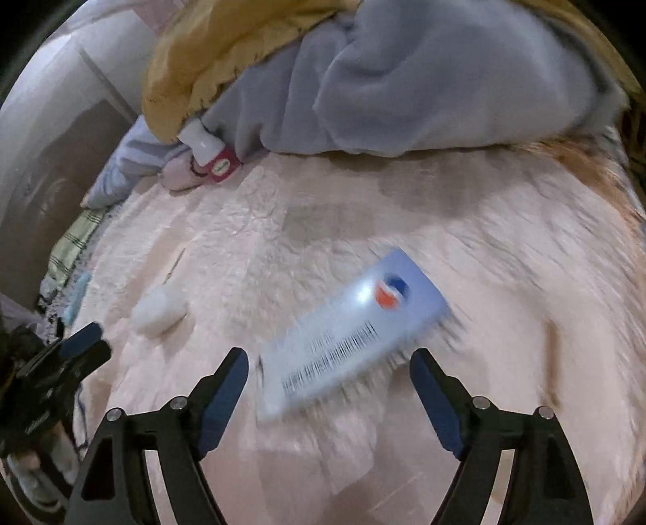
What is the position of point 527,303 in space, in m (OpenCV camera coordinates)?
(0.109, 0.009, 0.102)

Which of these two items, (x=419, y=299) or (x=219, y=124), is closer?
(x=419, y=299)

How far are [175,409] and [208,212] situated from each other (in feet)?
0.958

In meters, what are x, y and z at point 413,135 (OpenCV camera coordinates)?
(0.055, -0.094, 0.128)

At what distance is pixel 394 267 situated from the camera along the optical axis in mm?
129

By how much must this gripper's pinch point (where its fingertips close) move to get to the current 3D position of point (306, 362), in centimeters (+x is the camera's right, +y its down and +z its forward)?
(-1.1, 0.5, 0.2)

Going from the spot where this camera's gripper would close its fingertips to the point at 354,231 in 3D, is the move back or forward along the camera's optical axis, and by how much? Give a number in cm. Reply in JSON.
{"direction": "forward", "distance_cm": 5.3}

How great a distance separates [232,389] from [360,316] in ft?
0.235

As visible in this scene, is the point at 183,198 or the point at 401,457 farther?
the point at 183,198

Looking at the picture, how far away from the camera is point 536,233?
110 millimetres

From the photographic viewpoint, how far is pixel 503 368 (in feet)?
0.319

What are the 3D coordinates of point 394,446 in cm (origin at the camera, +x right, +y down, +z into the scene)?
(3.6, 8.2, 10.6)

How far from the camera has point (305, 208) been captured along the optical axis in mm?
216

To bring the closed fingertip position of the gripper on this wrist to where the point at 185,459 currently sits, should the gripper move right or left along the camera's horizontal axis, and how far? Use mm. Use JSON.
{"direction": "left", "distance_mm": 38}

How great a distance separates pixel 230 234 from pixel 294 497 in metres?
0.245

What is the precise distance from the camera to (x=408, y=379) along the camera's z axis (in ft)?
0.394

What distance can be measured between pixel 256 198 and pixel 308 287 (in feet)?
0.437

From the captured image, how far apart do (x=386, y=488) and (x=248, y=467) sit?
0.093 m

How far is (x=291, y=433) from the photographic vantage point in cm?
13.5

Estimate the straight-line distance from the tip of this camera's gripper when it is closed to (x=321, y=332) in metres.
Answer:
0.013

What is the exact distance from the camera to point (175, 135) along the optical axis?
11.79 inches

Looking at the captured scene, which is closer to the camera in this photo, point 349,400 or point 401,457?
point 401,457

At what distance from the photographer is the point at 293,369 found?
13.4cm

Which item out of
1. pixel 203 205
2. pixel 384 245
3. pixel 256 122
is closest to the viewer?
pixel 384 245

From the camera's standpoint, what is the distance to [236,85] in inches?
7.18

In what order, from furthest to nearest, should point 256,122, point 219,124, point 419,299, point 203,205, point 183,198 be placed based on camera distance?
1. point 183,198
2. point 203,205
3. point 219,124
4. point 256,122
5. point 419,299

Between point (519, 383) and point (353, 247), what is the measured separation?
0.139m
